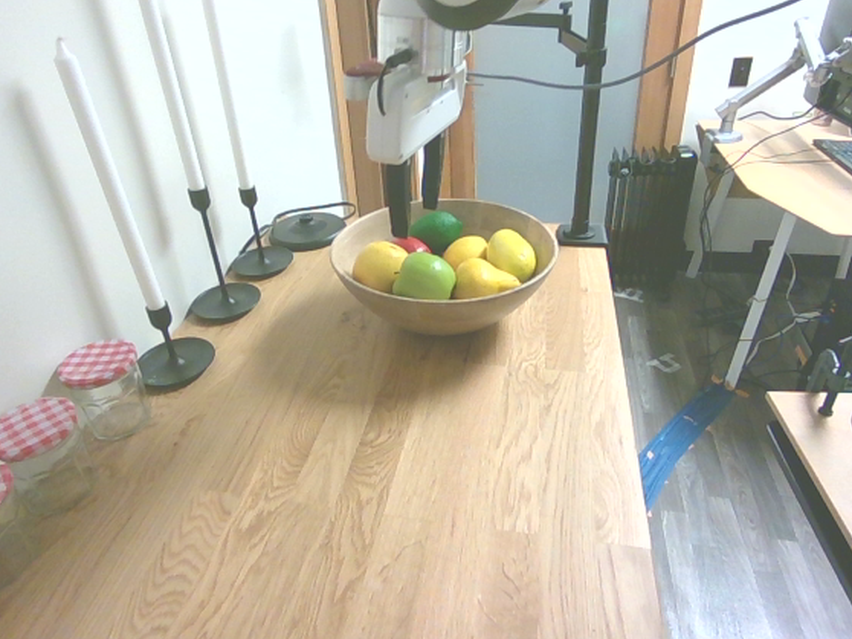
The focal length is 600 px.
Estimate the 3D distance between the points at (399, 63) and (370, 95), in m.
0.041
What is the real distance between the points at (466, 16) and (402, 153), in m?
0.152
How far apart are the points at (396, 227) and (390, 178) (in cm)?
6.1
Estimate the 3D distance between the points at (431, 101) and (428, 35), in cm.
7.7
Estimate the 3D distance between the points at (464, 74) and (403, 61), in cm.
14.6
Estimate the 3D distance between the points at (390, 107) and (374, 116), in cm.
1.8
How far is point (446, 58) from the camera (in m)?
0.584
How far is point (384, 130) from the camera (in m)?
0.561
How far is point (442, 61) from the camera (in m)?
0.583
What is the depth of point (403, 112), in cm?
55.9
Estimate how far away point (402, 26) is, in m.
0.566
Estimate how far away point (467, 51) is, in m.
0.655
